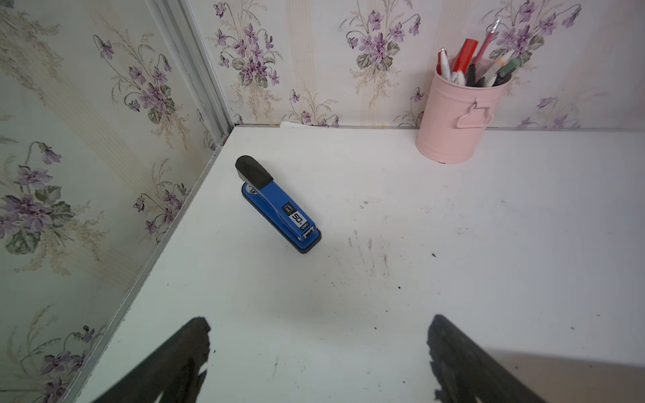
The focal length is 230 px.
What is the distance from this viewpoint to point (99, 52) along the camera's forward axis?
0.285 metres

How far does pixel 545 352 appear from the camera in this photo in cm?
20.6

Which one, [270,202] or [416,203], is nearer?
[270,202]

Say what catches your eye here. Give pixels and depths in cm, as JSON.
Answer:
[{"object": "blue stapler", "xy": [279, 206], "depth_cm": 28.3}]

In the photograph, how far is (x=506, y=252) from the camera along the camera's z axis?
267mm

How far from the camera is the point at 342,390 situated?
0.203 m

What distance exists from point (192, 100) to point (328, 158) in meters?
0.289

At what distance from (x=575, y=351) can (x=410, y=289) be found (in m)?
0.145

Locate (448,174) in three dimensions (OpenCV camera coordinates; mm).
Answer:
(201, -35, 349)

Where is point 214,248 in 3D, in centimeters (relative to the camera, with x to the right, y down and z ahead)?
(-14.1, 6.2, 30.6)

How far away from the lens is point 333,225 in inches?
12.26

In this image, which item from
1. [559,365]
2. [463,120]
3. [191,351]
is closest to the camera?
[191,351]

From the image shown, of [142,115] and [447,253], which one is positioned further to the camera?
[142,115]

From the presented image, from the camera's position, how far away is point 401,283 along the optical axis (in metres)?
0.256

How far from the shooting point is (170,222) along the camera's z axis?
406mm

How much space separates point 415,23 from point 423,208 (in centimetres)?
25.9

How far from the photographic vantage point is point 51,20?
0.240m

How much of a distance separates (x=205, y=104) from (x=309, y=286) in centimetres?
39.5
